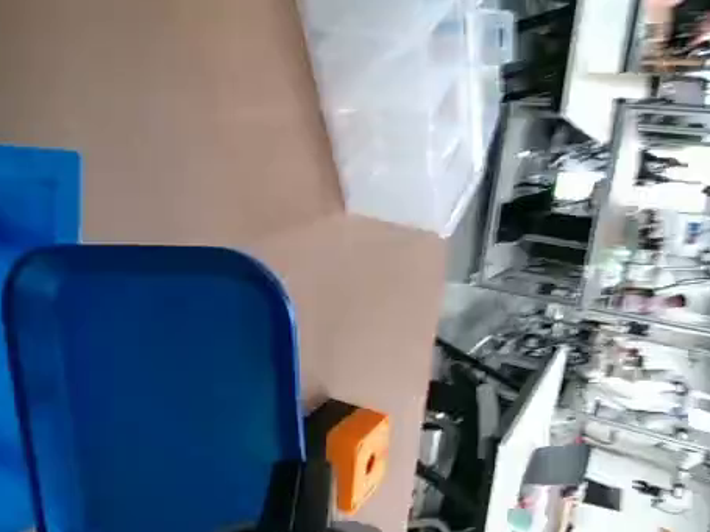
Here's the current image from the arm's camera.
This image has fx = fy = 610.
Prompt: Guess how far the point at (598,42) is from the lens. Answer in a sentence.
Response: Measured from the camera, the point at (598,42) is 76.1 inches away.

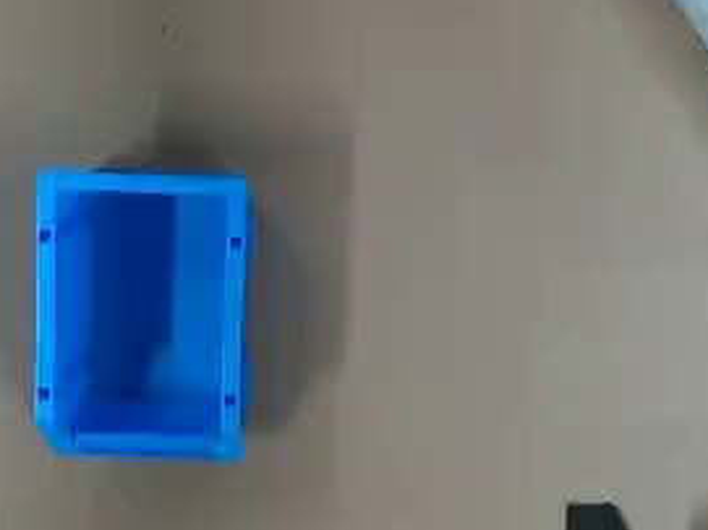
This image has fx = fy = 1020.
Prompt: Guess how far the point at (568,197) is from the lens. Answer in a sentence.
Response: Measured from the camera, the point at (568,197) is 24.5 inches away.

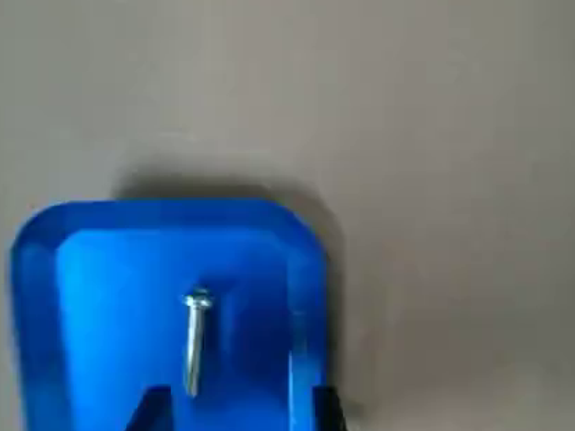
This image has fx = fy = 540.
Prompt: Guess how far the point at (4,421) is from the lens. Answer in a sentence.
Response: Measured from the camera, the point at (4,421) is 7.9 inches away.

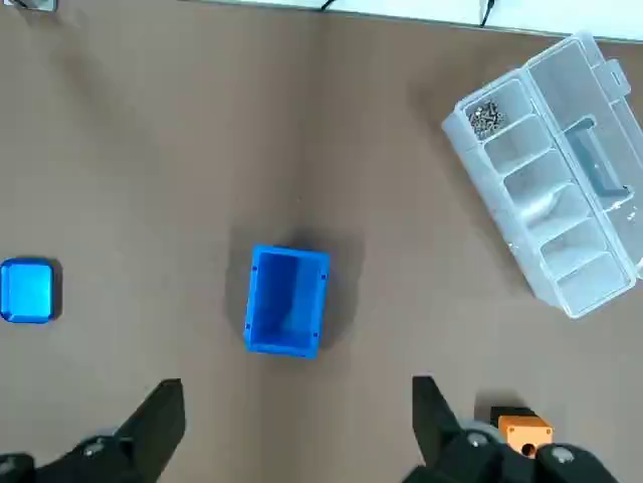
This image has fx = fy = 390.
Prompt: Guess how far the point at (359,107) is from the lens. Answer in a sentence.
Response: Measured from the camera, the point at (359,107) is 24.9 inches away.

